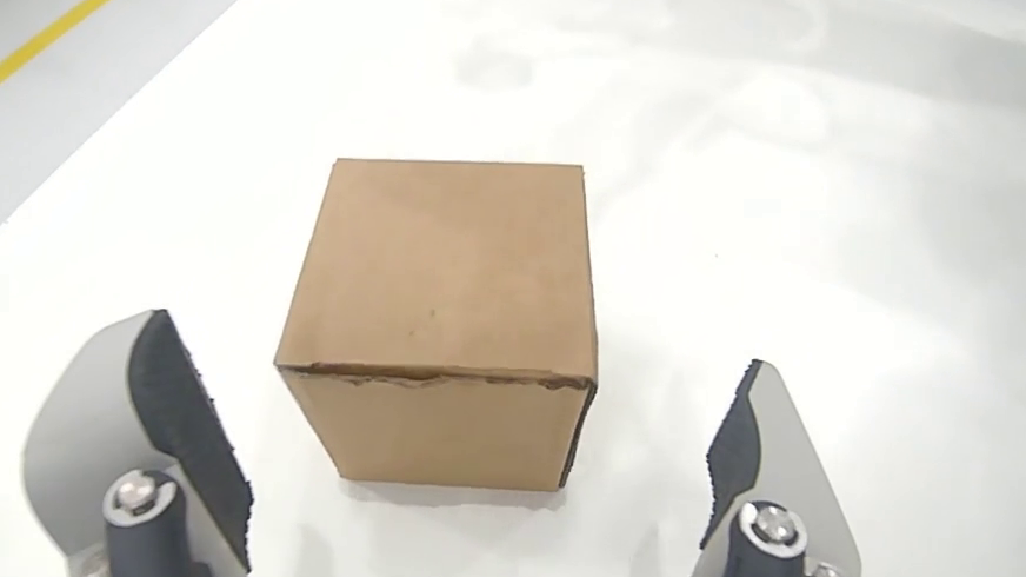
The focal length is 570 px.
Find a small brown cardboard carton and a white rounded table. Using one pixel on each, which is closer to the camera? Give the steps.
Small brown cardboard carton: pixel (444, 335), depth ≈ 14.5 cm
White rounded table: pixel (785, 180), depth ≈ 28.8 cm
Comparison: 14.5 < 28.8
Closer: small brown cardboard carton
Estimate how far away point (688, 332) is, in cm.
24.1
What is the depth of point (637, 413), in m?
0.222
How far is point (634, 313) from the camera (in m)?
0.248
